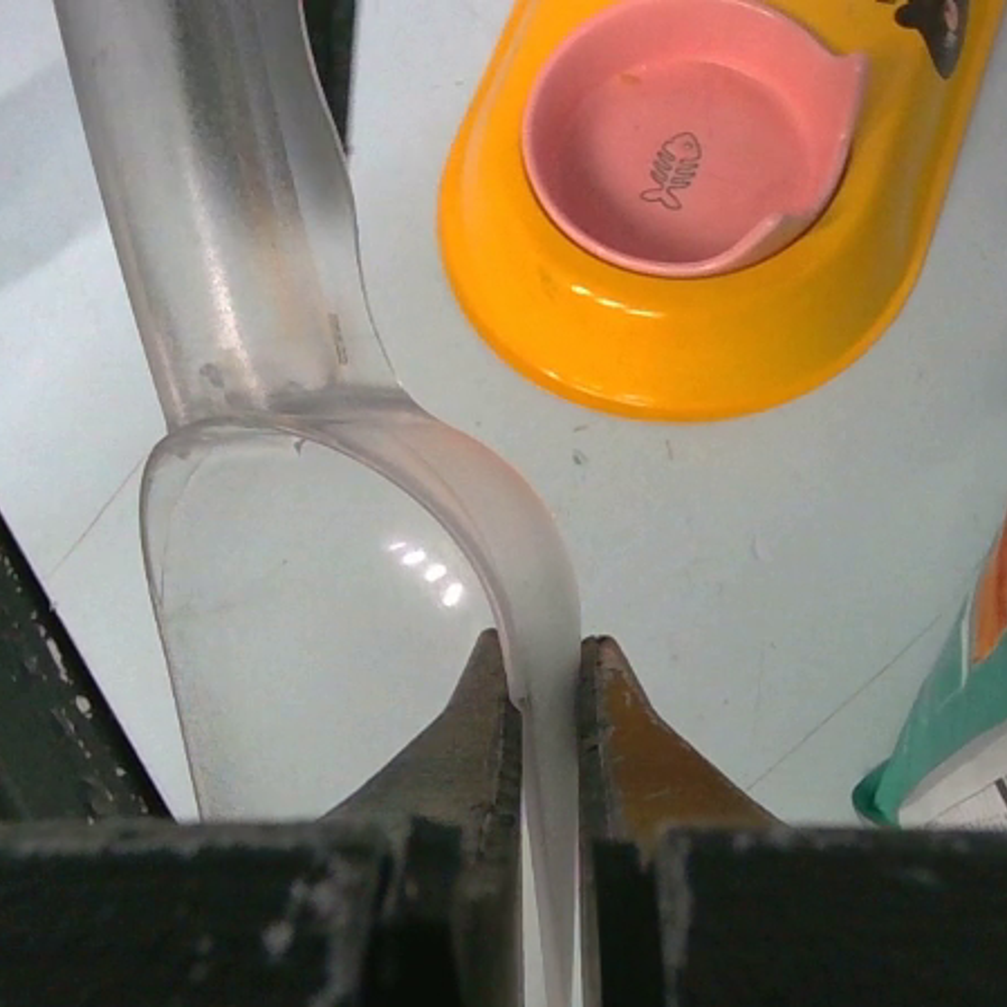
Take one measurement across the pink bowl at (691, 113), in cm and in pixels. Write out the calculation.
True size ≈ 12.8 cm
Opposite edges: (530, 95), (842, 173)
Size in pixels = √((842 - 530)² + (173 - 95)²) = 322 px
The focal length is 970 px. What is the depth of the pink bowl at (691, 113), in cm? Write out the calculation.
Distance = focal length × true size / size in pixels = 970 × 12.8 / 322 = 38.6 cm
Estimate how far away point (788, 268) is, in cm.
36.7
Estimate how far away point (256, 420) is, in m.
0.111
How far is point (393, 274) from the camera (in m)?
0.427
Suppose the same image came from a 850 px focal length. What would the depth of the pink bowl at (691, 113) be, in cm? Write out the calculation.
Distance = focal length × true size / size in pixels = 850 × 12.8 / 322 = 33.8 cm
